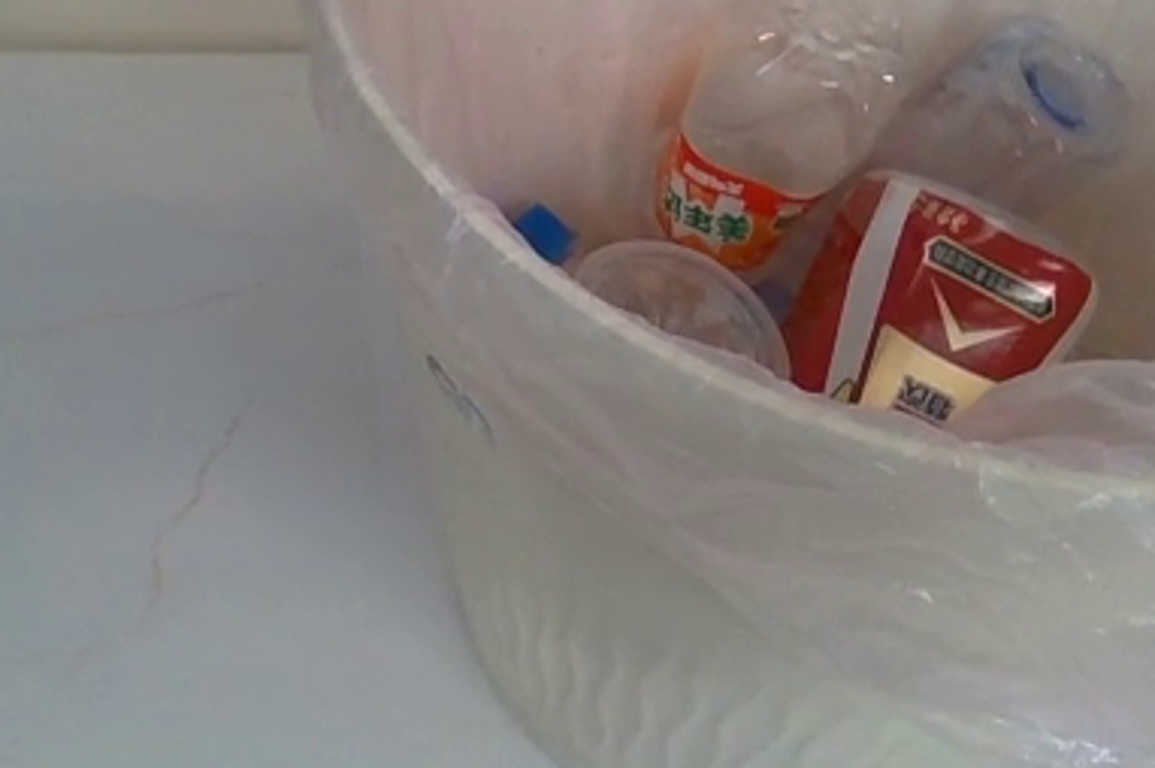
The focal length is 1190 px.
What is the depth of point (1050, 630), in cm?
16.2
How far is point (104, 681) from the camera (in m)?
0.43
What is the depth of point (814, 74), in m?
0.35
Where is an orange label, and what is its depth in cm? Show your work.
Location: (727, 216)
Edge pixels: (660, 177), (781, 240)
Span in the image = sqrt((781 - 660)^2 + (240 - 177)^2) = 136 px
Real span: about 4.4 cm
Distance = focal length * real span / span in the image = 1190 * 4.4 / 136 = 38.5 cm
